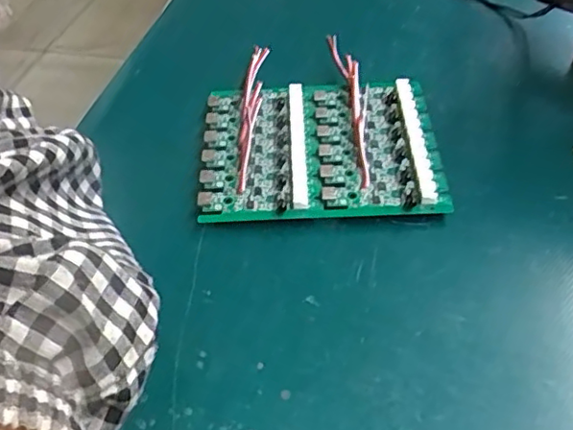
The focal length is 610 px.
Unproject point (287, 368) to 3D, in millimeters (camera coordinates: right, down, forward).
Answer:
(0, 64, 256)

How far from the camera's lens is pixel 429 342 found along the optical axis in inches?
10.23

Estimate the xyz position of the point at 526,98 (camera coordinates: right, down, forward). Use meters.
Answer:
(0.144, -0.070, 0.374)

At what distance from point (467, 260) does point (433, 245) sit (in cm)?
1.8

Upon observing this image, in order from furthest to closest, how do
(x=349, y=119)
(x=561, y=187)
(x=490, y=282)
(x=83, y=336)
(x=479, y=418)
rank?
(x=349, y=119)
(x=561, y=187)
(x=490, y=282)
(x=479, y=418)
(x=83, y=336)

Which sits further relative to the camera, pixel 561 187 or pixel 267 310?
pixel 561 187

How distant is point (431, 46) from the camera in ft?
1.351

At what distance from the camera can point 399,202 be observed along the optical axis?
1.003 ft

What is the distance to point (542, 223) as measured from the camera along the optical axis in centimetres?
29.5

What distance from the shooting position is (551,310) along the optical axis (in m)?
0.266

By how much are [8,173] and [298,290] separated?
134 mm

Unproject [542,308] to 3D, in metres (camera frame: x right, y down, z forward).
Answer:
(0.110, 0.040, 0.267)

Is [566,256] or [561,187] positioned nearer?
[566,256]

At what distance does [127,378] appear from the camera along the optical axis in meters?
0.210

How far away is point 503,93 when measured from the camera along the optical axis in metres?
0.377

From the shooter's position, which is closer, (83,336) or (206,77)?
(83,336)

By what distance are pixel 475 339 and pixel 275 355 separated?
0.084m

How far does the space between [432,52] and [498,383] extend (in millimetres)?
241

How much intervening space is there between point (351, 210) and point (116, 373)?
0.145m

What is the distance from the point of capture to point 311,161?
1.070ft

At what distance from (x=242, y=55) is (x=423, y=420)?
251 millimetres

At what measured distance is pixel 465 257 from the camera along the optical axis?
11.15 inches

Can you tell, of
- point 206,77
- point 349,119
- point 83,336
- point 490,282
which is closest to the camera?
point 83,336
